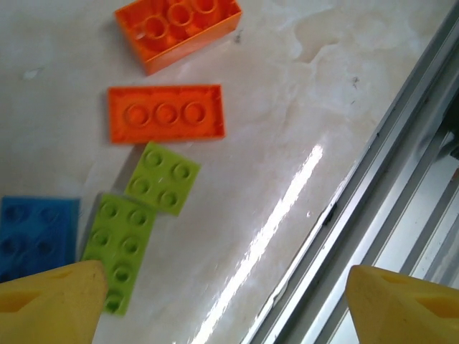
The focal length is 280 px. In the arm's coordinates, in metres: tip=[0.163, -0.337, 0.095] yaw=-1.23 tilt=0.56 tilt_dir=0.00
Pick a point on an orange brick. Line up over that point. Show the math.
Orange brick: pixel (178, 29)
Spot straight below the gripper: (199, 238)
Offset right in the picture ≈ -0.015 m
Offset up in the picture ≈ 0.118 m
Picture right, in the arm's axes = (cos(yaw), sin(yaw)) = (cos(-1.23), sin(-1.23)) = (0.334, -0.942)
Picture up, in the arm's axes = (-sin(yaw), cos(yaw)) = (0.942, 0.334)
Move = offset right × picture right + offset up × picture up = -0.015 × (0.334, -0.942) + 0.118 × (0.942, 0.334) = (0.106, 0.054) m
Goal = tip + move = (0.163, -0.337) + (0.106, 0.054) = (0.269, -0.283) m
Length of the move = √(0.106² + 0.054²) = 0.119 m
Lined up before moving (within 0.02 m)? 0.119 ≥ 0.02, so no
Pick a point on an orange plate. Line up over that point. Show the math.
Orange plate: pixel (166, 115)
Spot straight below the gripper: (199, 238)
Offset right in the picture ≈ -0.022 m
Offset up in the picture ≈ 0.073 m
Picture right, in the arm's axes = (cos(yaw), sin(yaw)) = (cos(-1.23), sin(-1.23)) = (0.334, -0.942)
Picture up, in the arm's axes = (-sin(yaw), cos(yaw)) = (0.942, 0.334)
Move = offset right × picture right + offset up × picture up = -0.022 × (0.334, -0.942) + 0.073 × (0.942, 0.334) = (0.061, 0.045) m
Goal = tip + move = (0.163, -0.337) + (0.061, 0.045) = (0.224, -0.292) m
Length of the move = √(0.061² + 0.045²) = 0.076 m
Lined up before moving (within 0.02 m)? 0.076 ≥ 0.02, so no
